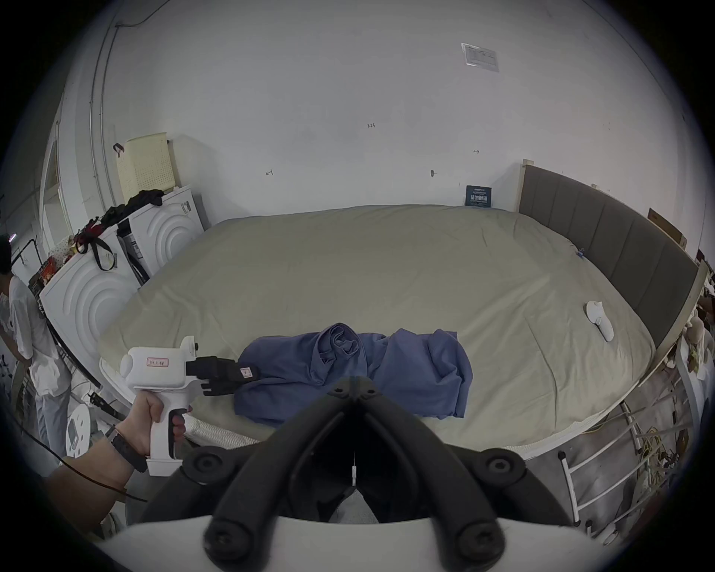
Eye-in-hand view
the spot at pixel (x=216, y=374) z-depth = 9.8 inches
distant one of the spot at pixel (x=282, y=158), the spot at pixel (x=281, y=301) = The spot at pixel (x=282, y=158)
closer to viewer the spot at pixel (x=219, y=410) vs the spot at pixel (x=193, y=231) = The spot at pixel (x=219, y=410)
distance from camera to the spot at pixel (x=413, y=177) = 43.3 inches
